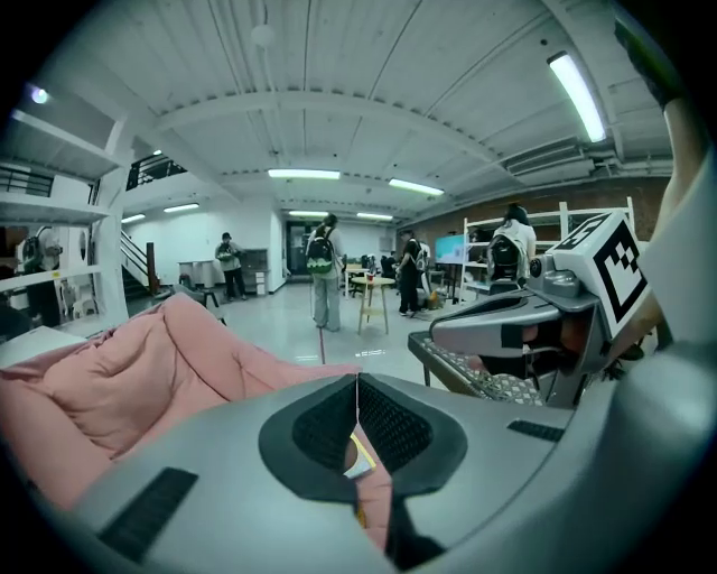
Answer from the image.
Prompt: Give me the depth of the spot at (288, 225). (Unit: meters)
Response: 5.604

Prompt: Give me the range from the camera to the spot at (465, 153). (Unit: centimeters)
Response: 208.9

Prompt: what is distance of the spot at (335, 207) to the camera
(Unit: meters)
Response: 5.217

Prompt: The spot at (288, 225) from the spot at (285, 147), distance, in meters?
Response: 3.694

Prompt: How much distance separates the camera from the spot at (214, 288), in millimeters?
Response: 3869

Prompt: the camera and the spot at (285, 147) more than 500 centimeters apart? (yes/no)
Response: No.

